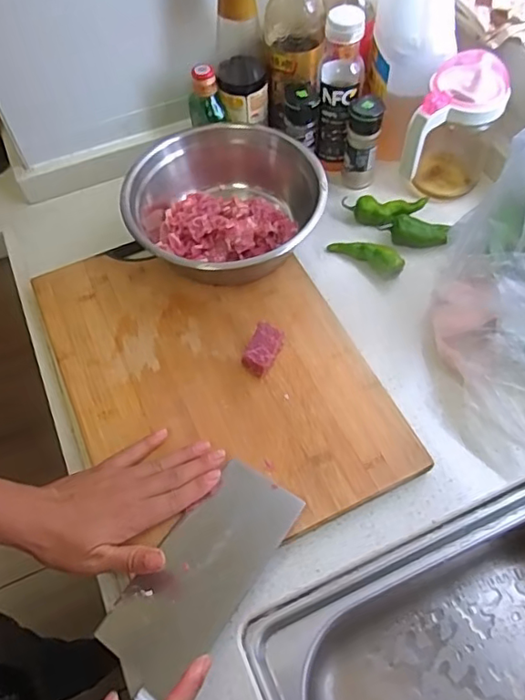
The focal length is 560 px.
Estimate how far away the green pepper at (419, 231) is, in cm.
64.8
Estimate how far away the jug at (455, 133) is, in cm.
64.2
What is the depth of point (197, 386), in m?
0.54
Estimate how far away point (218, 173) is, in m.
0.58
